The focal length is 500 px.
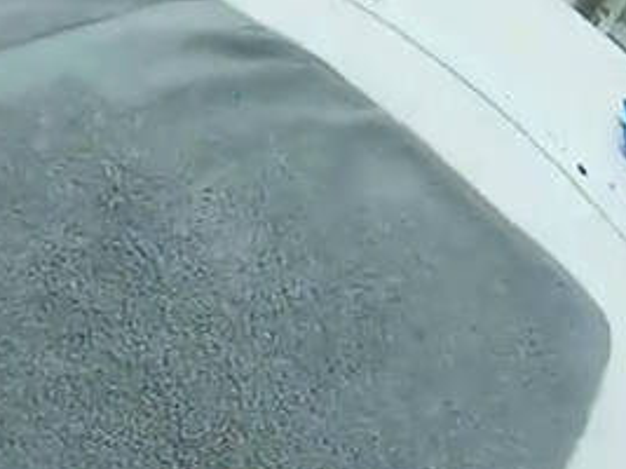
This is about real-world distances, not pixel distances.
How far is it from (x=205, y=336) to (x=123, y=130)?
0.302 ft

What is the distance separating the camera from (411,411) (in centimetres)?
14.8

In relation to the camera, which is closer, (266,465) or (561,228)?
(266,465)

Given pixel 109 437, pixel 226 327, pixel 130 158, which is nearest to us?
pixel 109 437

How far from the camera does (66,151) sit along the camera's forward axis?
165 millimetres

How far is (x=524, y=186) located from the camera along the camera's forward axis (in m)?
0.262

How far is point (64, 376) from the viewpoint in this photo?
119mm

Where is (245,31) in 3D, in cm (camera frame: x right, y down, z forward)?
(-3.2, -11.2, 25.7)

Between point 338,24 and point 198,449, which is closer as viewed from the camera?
point 198,449

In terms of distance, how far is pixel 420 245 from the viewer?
7.67 inches

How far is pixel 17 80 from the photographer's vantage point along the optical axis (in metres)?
0.181

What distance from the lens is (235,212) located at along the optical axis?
17.4 centimetres

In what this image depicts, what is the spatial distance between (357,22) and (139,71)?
17.4 centimetres

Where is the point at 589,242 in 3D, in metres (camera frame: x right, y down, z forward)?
(0.163, -0.001, 0.258)

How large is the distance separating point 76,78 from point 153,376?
0.460ft

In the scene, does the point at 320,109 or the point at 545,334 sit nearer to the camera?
the point at 545,334

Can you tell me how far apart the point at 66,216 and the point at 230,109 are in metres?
0.090

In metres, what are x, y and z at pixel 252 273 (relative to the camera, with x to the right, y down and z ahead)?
(-0.020, 0.013, 0.160)

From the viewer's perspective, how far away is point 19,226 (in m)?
0.141

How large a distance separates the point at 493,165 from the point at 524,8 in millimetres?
422

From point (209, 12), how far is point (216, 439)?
0.232m

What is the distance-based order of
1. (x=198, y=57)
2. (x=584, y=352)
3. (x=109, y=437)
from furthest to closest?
(x=198, y=57) → (x=584, y=352) → (x=109, y=437)

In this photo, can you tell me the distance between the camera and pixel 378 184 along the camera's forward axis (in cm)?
20.9
